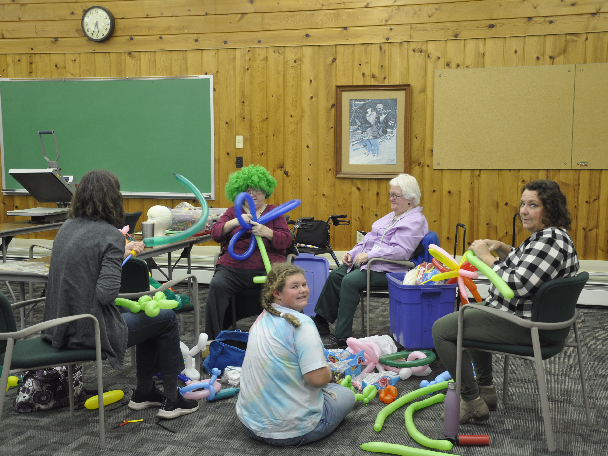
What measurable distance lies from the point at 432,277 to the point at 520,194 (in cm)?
236

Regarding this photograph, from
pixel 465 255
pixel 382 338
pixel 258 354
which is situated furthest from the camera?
pixel 382 338

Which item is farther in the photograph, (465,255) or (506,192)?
(506,192)

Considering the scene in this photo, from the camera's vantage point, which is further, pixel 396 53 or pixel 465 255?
pixel 396 53

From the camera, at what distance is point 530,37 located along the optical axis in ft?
15.8

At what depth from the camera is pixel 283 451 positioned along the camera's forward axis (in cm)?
228

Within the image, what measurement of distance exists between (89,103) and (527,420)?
5.06 m

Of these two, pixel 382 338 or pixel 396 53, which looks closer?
pixel 382 338

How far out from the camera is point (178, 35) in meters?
5.48

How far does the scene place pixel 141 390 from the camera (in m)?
2.71

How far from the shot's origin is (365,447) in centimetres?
228

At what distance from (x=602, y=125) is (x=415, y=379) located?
122 inches

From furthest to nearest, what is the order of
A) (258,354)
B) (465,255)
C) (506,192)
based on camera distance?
(506,192) → (465,255) → (258,354)

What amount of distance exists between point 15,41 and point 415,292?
506 cm

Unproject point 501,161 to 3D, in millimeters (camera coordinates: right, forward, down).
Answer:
(1802, 4998, -607)

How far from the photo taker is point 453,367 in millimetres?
2502

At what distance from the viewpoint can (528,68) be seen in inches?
191

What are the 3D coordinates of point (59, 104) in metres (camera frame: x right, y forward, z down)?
(-2.56, 5.78, -1.29)

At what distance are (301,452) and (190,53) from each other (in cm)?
432

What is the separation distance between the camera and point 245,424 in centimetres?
232

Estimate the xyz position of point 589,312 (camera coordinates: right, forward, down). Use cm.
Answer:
(244, 467, 72)

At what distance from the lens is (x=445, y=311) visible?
3.31m

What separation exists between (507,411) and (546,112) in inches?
124
